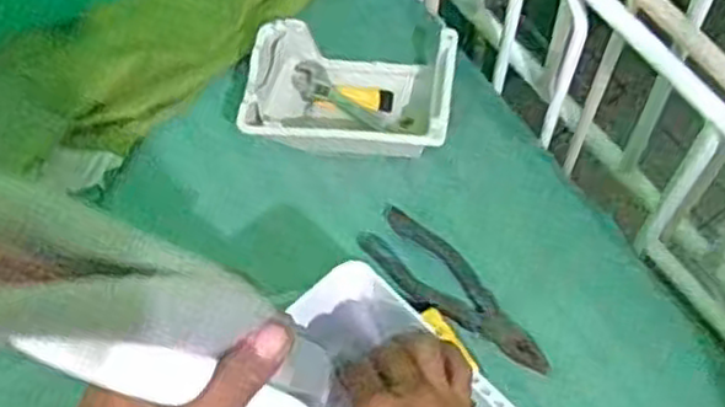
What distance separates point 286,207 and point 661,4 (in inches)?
15.51

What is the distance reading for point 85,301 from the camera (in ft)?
0.932

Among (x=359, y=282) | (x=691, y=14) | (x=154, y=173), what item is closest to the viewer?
(x=359, y=282)

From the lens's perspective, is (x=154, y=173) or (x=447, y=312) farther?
(x=154, y=173)

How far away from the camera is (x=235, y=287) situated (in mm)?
393

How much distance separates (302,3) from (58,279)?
2.438 feet

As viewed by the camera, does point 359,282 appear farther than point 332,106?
No

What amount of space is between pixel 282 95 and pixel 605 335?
38.7cm

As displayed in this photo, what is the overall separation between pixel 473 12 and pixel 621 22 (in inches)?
12.26

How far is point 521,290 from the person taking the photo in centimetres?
82.2

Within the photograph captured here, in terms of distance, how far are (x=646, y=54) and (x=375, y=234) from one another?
0.296 metres

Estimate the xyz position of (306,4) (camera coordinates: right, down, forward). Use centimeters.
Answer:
(-6.0, -21.5, 97.0)

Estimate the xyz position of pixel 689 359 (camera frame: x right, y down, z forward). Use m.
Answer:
(0.306, 0.146, 0.817)

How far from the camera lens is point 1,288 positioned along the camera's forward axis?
0.811 feet

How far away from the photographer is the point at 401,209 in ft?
2.828

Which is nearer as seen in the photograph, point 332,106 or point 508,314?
point 508,314

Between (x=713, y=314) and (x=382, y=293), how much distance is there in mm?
381

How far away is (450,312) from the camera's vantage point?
799 millimetres

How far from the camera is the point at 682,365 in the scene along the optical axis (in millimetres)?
809

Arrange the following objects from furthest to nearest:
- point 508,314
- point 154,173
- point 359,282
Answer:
point 154,173
point 508,314
point 359,282

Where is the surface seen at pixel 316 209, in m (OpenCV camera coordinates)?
(-0.044, 0.006, 0.870)

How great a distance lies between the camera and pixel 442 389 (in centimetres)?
55.6

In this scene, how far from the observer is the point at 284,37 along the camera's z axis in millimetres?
894
